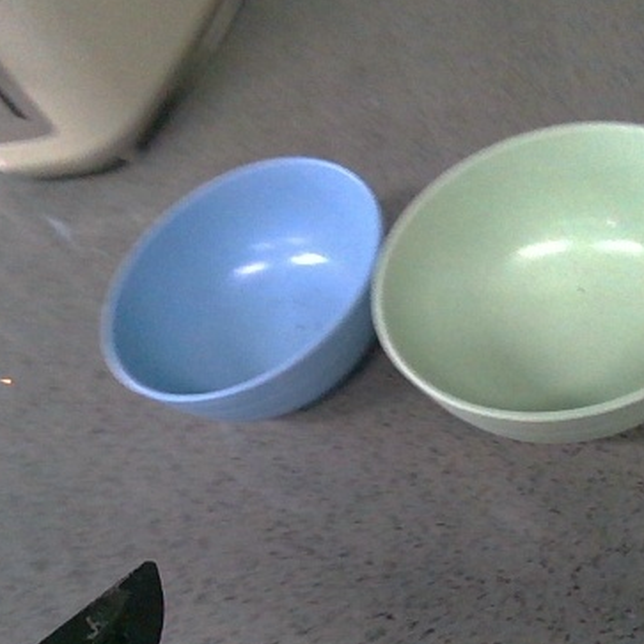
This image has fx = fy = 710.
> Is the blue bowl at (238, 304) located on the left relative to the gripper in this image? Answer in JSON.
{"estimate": true}
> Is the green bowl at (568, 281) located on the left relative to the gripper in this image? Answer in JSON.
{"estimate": false}
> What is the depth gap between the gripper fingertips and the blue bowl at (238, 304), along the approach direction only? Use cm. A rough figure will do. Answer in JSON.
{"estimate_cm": 26}
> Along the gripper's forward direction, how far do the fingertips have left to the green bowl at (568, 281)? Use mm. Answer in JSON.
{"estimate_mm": 215}
